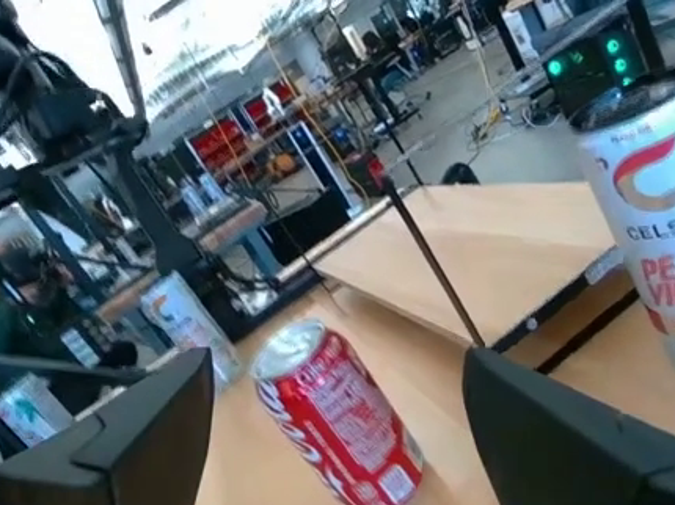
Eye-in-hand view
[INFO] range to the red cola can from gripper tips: 18.5 cm
